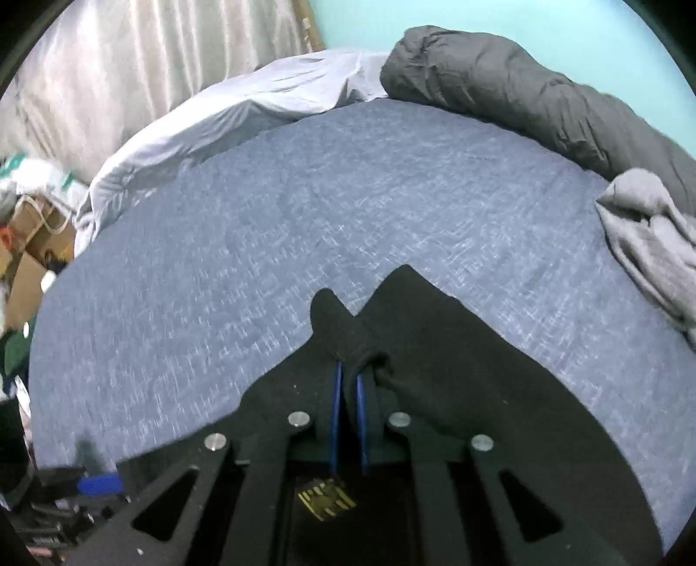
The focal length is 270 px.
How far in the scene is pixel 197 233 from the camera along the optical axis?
32.2 cm

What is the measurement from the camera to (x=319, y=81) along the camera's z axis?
620 mm

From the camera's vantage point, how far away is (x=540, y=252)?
0.232m

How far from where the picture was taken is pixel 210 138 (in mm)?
483

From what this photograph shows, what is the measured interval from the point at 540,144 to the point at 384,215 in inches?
16.21

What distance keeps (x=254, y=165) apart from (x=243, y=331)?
35.6cm

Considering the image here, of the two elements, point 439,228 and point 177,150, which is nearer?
point 439,228

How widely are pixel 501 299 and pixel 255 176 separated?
0.408 meters

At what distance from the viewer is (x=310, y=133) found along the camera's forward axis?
488 millimetres

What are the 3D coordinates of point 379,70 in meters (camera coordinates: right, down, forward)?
(0.097, -0.680, 0.574)

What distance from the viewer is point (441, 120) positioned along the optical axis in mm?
459

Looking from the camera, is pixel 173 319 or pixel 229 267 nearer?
pixel 173 319

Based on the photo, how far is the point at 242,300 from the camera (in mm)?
239

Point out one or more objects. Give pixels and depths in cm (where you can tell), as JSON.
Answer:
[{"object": "bed", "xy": [348, 196], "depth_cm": 32.1}, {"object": "black garment", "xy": [457, 375]}]

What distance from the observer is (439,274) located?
231mm

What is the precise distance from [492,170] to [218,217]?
414 mm

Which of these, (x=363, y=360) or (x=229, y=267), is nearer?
(x=363, y=360)

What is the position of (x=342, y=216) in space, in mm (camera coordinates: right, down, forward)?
(-5, -95, 296)
